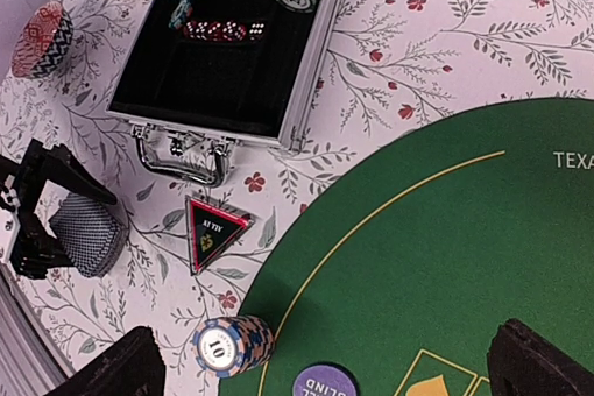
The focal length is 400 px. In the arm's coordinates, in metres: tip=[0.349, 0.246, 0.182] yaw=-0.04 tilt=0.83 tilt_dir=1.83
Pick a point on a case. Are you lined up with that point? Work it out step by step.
Case: pixel (221, 97)
Going straight down, the gripper lands at: (406, 308)
Error right in the image ≈ -0.144 m
Error up in the image ≈ 0.176 m
Image right, in the arm's axes = (cos(yaw), sin(yaw)) = (cos(-0.04), sin(-0.04)) = (0.999, -0.040)
Image up, in the arm's axes = (-sin(yaw), cos(yaw)) = (0.040, 0.999)
Move = error right × image right + error up × image up = -0.144 × (0.999, -0.040) + 0.176 × (0.040, 0.999) = (-0.137, 0.182) m
Target = tip + move = (0.349, 0.246) + (-0.137, 0.182) = (0.212, 0.428) m
Length of the move = √((-0.137)² + 0.182²) = 0.228 m
Lined up (within 0.02 m)? 0.228 ≥ 0.02, so no
